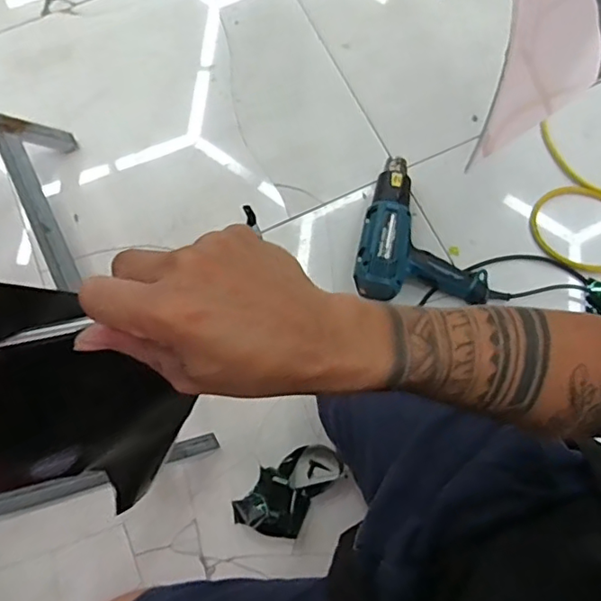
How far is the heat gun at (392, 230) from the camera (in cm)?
87.9
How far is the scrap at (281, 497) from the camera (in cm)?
78.3
